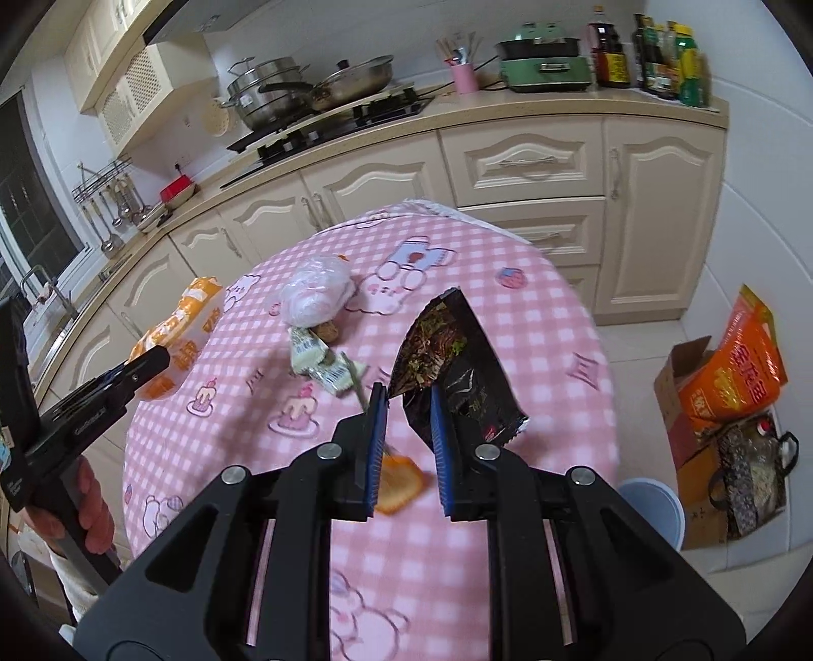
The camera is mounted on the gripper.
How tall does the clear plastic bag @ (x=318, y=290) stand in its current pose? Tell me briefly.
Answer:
Its top is 4.9 cm up.
